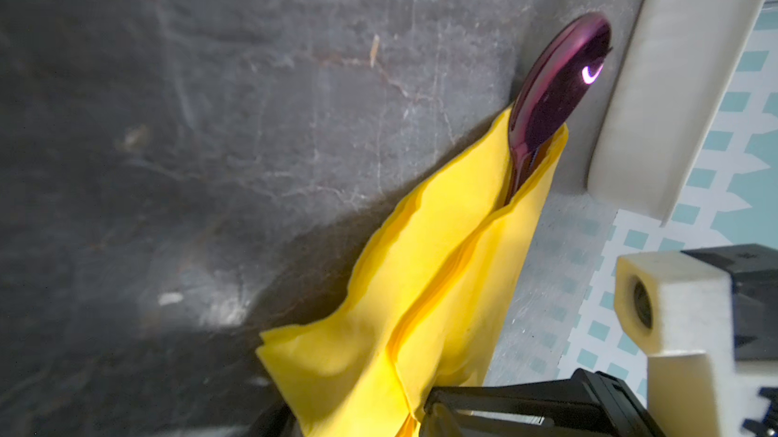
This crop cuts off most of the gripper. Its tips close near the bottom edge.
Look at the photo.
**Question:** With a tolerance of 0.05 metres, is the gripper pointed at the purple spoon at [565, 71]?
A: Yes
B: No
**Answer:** B

